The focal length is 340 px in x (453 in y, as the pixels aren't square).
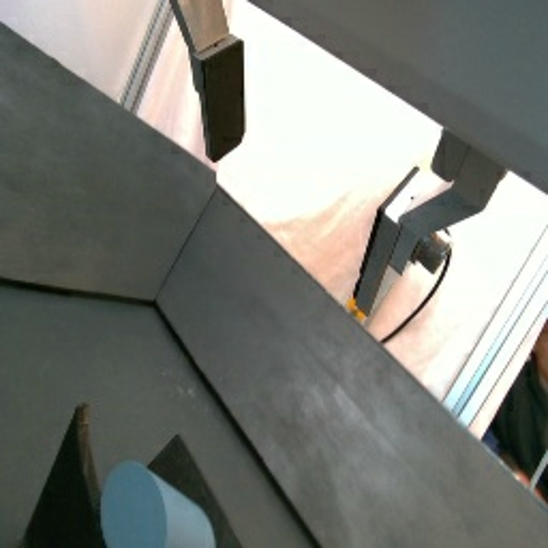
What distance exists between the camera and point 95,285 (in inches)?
16.20

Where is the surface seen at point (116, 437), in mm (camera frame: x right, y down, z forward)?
(-131, 105, 288)

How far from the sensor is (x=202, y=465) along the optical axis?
32.7cm

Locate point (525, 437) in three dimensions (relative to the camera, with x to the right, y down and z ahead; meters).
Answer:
(1.070, 0.503, 1.377)

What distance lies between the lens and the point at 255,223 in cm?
58.8

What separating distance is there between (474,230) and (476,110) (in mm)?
523

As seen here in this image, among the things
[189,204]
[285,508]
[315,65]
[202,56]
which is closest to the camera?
[202,56]

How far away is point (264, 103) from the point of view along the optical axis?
0.710 m

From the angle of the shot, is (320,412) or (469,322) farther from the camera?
(469,322)

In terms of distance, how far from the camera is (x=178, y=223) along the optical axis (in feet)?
1.777

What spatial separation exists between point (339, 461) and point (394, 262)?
31.3 cm

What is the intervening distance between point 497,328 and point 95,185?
22.02 inches

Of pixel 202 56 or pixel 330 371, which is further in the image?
pixel 330 371

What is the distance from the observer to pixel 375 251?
4.43 inches

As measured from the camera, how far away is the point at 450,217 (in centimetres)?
9.3

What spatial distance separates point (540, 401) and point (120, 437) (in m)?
1.691

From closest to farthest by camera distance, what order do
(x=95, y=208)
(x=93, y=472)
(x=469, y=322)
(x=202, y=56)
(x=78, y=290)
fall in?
(x=202, y=56) < (x=93, y=472) < (x=78, y=290) < (x=95, y=208) < (x=469, y=322)

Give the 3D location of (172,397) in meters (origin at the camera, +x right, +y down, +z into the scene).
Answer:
(-0.106, 0.101, 0.374)

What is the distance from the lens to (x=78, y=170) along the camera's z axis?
0.405 metres

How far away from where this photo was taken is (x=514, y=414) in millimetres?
1420

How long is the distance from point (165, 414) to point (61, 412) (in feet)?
0.331

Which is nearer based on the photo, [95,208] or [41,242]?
[41,242]

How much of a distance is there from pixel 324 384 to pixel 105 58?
0.890 meters
